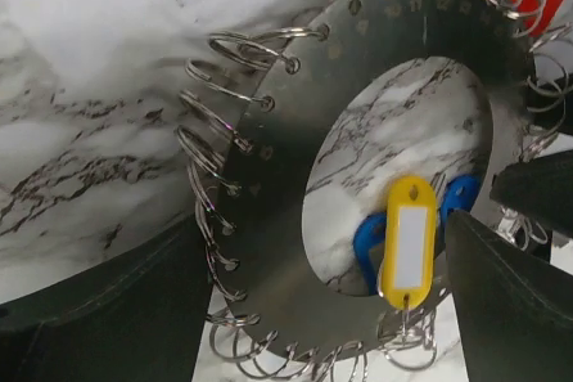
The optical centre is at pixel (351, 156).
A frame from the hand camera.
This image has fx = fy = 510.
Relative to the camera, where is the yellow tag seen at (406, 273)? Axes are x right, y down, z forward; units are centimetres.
[2.0, 4.3, 18.6]
